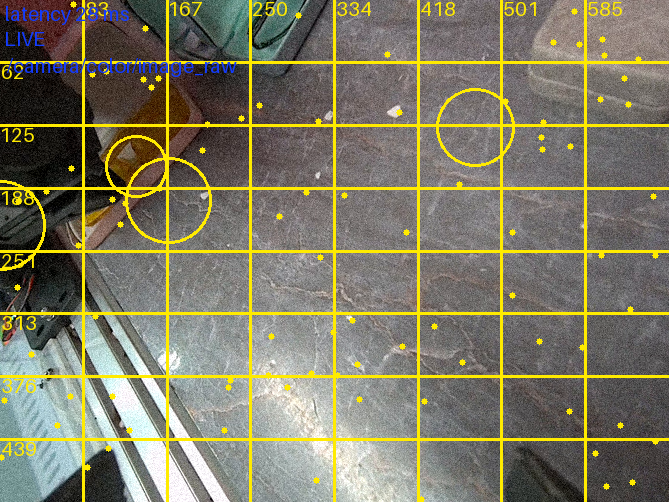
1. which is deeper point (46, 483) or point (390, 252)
point (46, 483)
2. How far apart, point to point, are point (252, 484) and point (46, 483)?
0.190 metres
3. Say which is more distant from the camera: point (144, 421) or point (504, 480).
point (144, 421)
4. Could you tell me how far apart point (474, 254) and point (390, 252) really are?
0.046 metres
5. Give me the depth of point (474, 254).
0.214 metres
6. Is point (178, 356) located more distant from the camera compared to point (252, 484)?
yes
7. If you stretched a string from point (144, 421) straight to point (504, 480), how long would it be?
0.233 metres
